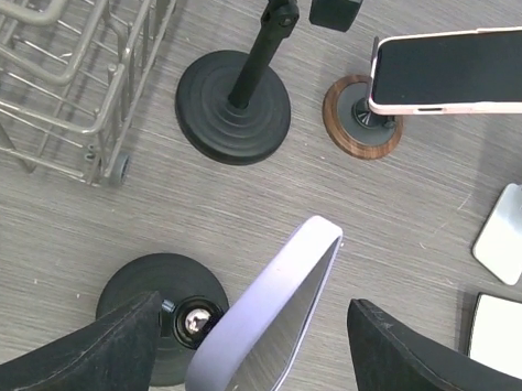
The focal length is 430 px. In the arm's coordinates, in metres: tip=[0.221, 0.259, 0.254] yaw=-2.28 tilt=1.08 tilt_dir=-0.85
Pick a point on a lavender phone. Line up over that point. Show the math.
Lavender phone: at (264, 336)
Going straight down, the gripper lands at: (252, 310)
Offset right in the picture ~ -0.001 m
Offset up in the picture ~ -0.009 m
Picture right, in the arm's axes = (cos(yaw), sin(yaw)) = (cos(-2.28), sin(-2.28)) = (-0.651, -0.759)
Picture up, in the arm's axes = (-sin(yaw), cos(yaw)) = (0.759, -0.651)
Move = offset right * picture right + offset up * picture up = -0.001 * (-0.651, -0.759) + (-0.009) * (0.759, -0.651) = (-0.006, 0.007) m
Goal = tip + move = (0.221, 0.259) + (-0.006, 0.007) = (0.215, 0.266) m
Length of the move = sqrt((-0.006)**2 + 0.007**2) = 0.009 m
Lined up before the move (within 0.02 m)? 0.009 < 0.02, so yes
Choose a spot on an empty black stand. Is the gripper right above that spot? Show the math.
Empty black stand: at (234, 121)
Going straight down, the gripper lands at: (252, 310)
Offset right in the picture ~ 0.034 m, ignoring height (the point only appears left of the landing spot because of the viewpoint)
Offset up in the picture ~ 0.187 m
Picture right, in the arm's axes = (cos(yaw), sin(yaw)) = (cos(-2.28), sin(-2.28)) = (-0.651, -0.759)
Picture up, in the arm's axes = (-sin(yaw), cos(yaw)) = (0.759, -0.651)
Move = offset right * picture right + offset up * picture up = 0.034 * (-0.651, -0.759) + 0.187 * (0.759, -0.651) = (0.120, -0.148) m
Goal = tip + move = (0.221, 0.259) + (0.120, -0.148) = (0.341, 0.111) m
Length of the move = sqrt(0.120**2 + (-0.148)**2) = 0.191 m
Lined up (within 0.02 m)? 0.191 >= 0.02, so no
